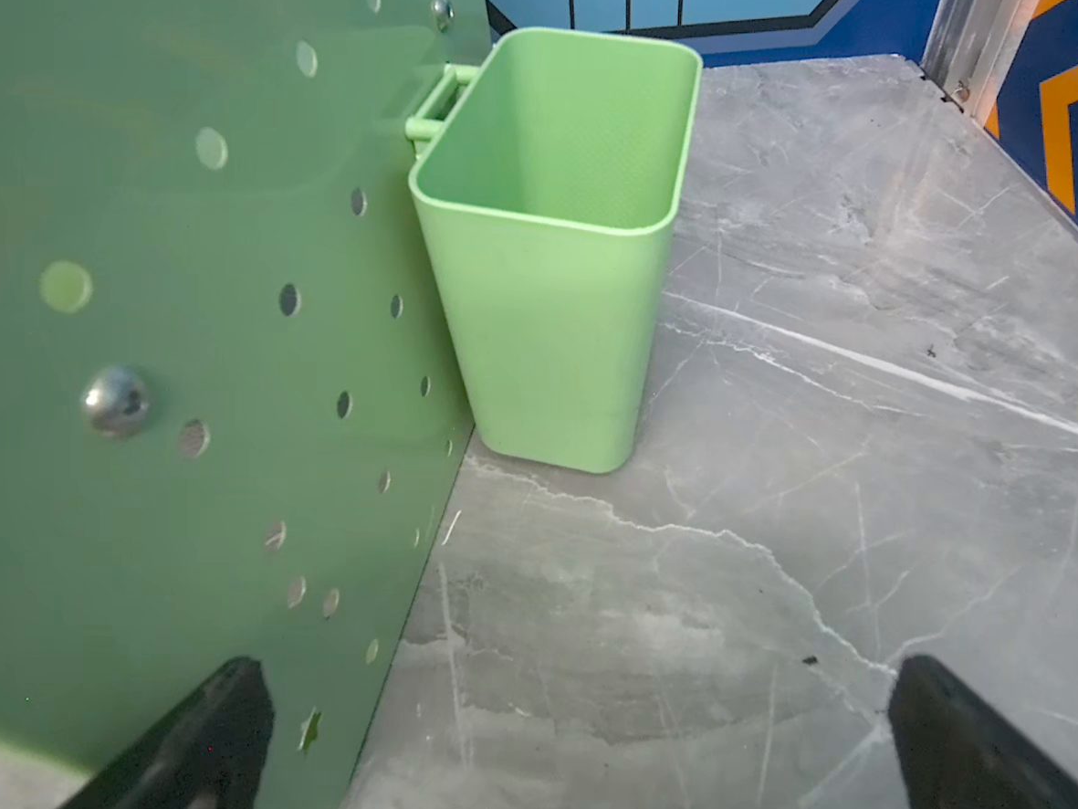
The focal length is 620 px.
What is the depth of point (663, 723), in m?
0.162
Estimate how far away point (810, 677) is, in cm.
16.8
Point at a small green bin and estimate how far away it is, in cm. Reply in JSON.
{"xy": [557, 252], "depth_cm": 13.2}
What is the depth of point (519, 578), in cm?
18.8
